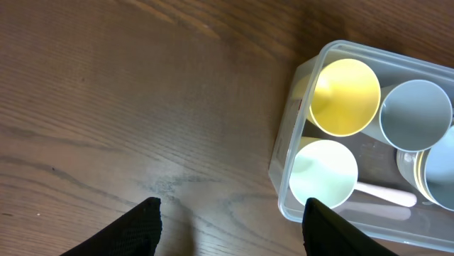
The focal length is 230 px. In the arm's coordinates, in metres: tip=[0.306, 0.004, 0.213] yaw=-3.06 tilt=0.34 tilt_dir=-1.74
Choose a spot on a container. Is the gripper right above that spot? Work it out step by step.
Container: pixel (408, 227)
Going straight down, the gripper lands at: (213, 132)
Error right in the image ≈ 0.251 m
Error up in the image ≈ -0.114 m
Image right, in the arm's axes = (cos(yaw), sin(yaw)) = (cos(-3.06), sin(-3.06)) = (-0.997, -0.082)
Image up, in the arm's axes = (-sin(yaw), cos(yaw)) = (0.082, -0.997)
Move = error right * image right + error up * image up = 0.251 * (-0.997, -0.082) + (-0.114) * (0.082, -0.997) = (-0.260, 0.093) m
New position = tip + move = (0.306, 0.004) + (-0.260, 0.093) = (0.046, 0.097) m
Length of the move = sqrt((-0.260)^2 + 0.093^2) = 0.276 m
Lined up (within 0.02 m)? 0.276 >= 0.02, so no
